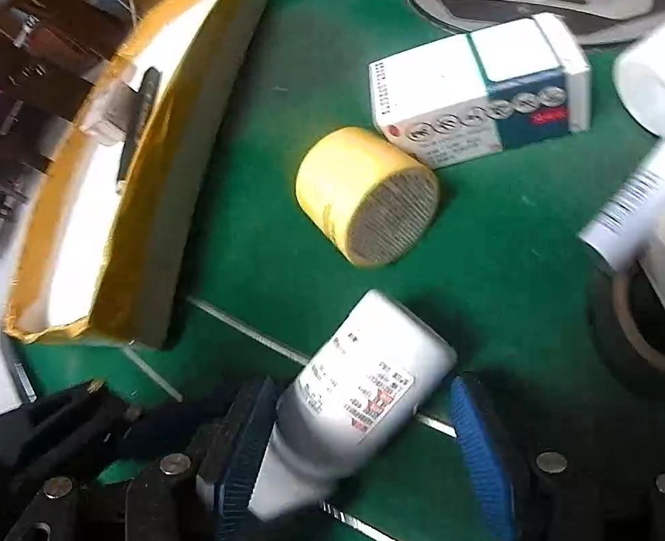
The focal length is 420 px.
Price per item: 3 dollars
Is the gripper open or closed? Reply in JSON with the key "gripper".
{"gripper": "open"}

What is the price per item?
3 dollars

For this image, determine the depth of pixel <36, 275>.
Roughly 28.4 centimetres.

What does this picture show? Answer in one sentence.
A robot gripper is positioned around a white bottle on a green surface, with a yellow container, a small printed box and other items nearby.

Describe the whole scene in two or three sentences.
Several small items lie on a green surface, including a white bottle on its side, a yellow cylindrical container and a white box with a blue and green design. An open box edged with brownish-yellow tape sits at the left, with a dark slim object inside it. Black gripper parts with blue pads reach in from the bottom, on either side of the white bottle.

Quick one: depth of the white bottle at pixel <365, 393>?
Roughly 10.4 centimetres.

